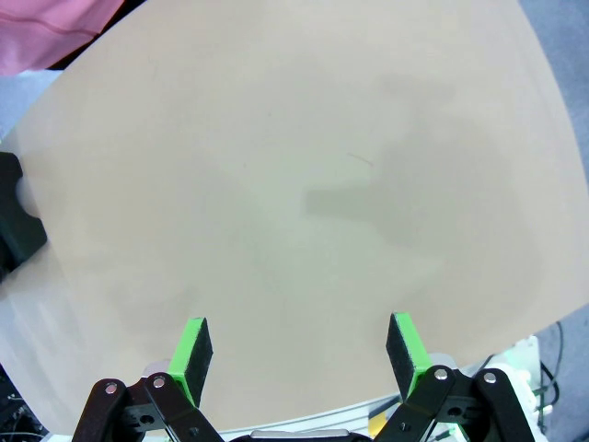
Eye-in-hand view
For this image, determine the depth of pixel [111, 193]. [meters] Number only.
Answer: 0.391
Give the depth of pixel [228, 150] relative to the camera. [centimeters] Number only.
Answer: 35.5
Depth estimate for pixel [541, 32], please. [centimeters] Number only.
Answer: 93.1
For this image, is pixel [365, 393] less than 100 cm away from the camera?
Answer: Yes.
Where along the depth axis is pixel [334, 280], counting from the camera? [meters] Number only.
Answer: 0.369
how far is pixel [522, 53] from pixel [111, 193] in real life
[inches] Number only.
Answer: 20.8
